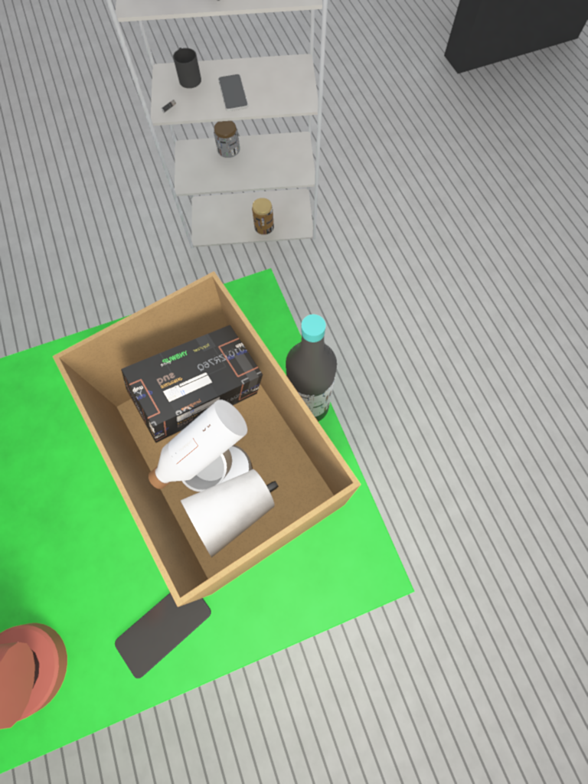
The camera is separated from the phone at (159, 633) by 709 millimetres.
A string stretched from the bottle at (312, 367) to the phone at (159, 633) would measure 478 millimetres.
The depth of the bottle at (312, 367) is 630 millimetres.
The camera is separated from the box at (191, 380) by 659 millimetres.
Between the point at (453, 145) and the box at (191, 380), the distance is 2070 millimetres.
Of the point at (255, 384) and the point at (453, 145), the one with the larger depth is the point at (453, 145).
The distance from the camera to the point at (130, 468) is 669 millimetres.
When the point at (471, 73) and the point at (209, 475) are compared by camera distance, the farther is the point at (471, 73).
